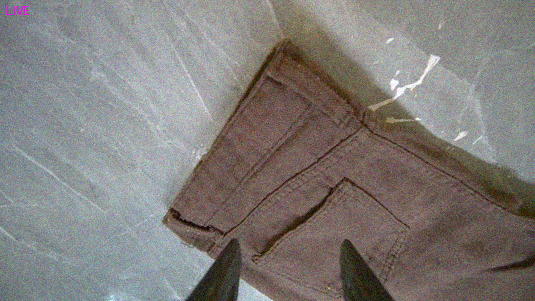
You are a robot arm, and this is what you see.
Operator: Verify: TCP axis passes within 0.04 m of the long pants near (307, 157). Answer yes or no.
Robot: yes
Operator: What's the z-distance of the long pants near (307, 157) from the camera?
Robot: 0.158 m
